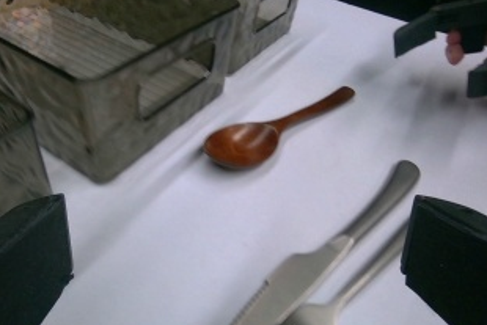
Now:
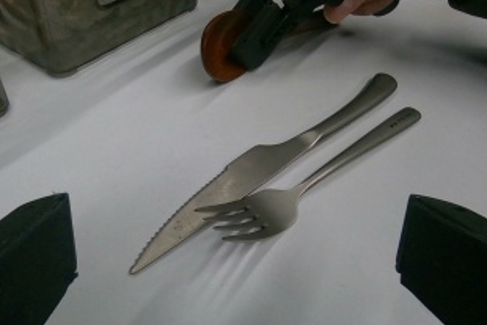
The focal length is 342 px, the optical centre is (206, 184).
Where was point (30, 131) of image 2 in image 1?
[81, 247]
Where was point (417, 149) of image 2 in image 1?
hidden
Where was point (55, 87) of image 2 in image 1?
[100, 194]
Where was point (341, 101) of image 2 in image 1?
[368, 194]
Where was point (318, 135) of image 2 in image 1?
[349, 239]
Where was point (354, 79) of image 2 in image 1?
[377, 167]
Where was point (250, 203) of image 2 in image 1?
[293, 323]
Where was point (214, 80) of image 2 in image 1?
[246, 176]
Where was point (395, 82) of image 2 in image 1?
[417, 169]
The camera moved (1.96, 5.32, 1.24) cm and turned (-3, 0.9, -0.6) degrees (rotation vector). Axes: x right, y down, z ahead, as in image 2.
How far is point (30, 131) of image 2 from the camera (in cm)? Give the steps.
In image 1: (81, 247)
Lens distortion: small
Corrected for the turn = (81, 247) rotated by (3, -0.9, 0.6) degrees = (75, 228)
Disparity in y = 228 − 131 = 97 px
Pixels from centre = 228 − 184 = 44 px
Depth = (focal length × move down − pixels from centre × move ahead) / disparity = (342 × 5.32 − 44 × 1.24) / 97 = (1819.44 − 54.56) / 97 = 1764.88 / 97 = 18.2 cm
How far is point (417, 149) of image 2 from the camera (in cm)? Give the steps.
In image 1: hidden, so can't triangulate
Estimated depth ≈ 21.2 cm
